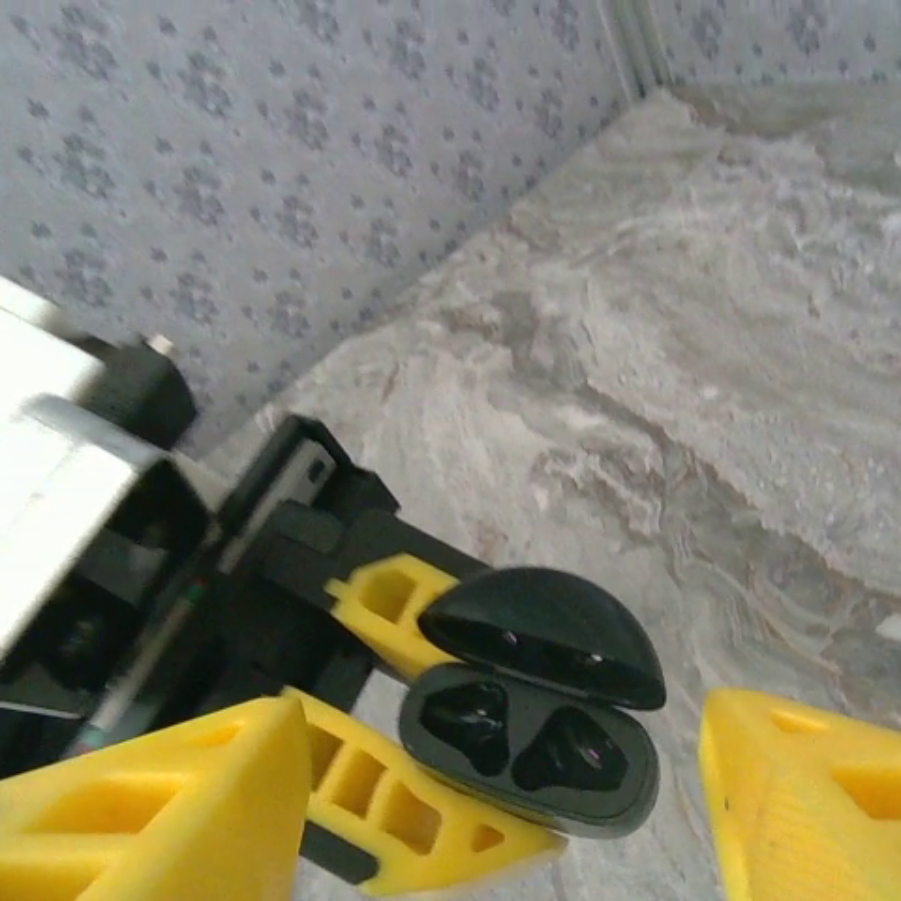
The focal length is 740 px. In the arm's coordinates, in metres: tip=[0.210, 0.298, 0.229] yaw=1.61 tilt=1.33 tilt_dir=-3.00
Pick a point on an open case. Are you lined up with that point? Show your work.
Open case: at (532, 723)
Where the gripper would land, going straight down: (615, 851)
Error right in the image ≈ -0.011 m
Error up in the image ≈ 0.021 m
Image right, in the arm's axes = (cos(yaw), sin(yaw)) = (cos(1.61), sin(1.61)) = (-0.039, 0.999)
Image up, in the arm's axes = (-sin(yaw), cos(yaw)) = (-0.999, -0.039)
Move = error right × image right + error up × image up = -0.011 × (-0.039, 0.999) + 0.021 × (-0.999, -0.039) = (-0.021, -0.012) m
Goal = tip + move = (0.210, 0.298) + (-0.021, -0.012) = (0.189, 0.286) m
Length of the move = √((-0.021)² + (-0.012)²) = 0.024 m
Lined up (within 0.02 m)? 0.024 ≥ 0.02, so no
